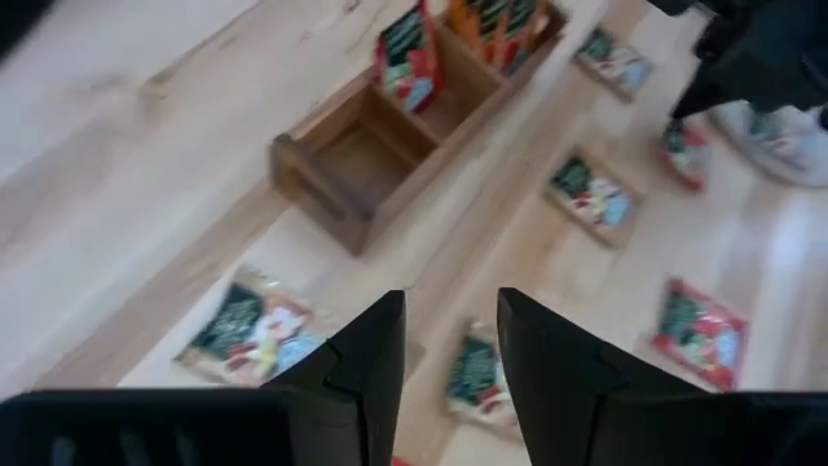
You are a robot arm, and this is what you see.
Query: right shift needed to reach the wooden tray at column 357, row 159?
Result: Nope
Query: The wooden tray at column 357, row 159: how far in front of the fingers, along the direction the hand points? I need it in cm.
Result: 20.4
